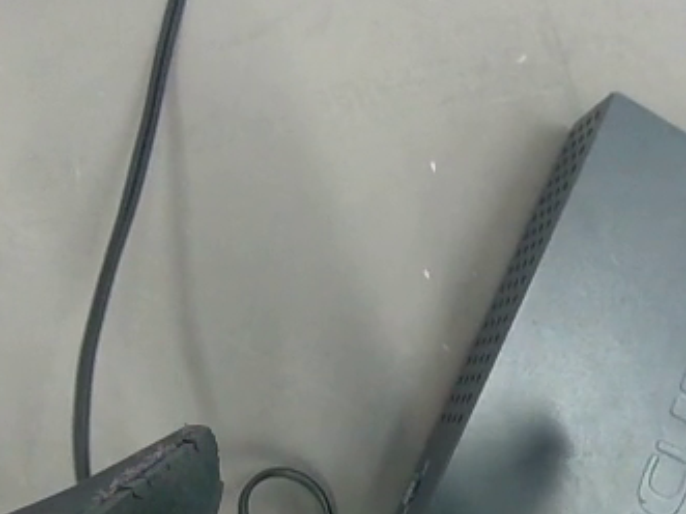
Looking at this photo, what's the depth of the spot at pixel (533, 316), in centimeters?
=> 17.4 cm
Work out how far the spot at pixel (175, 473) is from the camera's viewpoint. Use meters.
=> 0.130 m
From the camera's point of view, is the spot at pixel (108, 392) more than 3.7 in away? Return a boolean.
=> true
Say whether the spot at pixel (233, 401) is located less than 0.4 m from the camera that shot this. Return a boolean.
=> true
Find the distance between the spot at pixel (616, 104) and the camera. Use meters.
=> 0.186 m
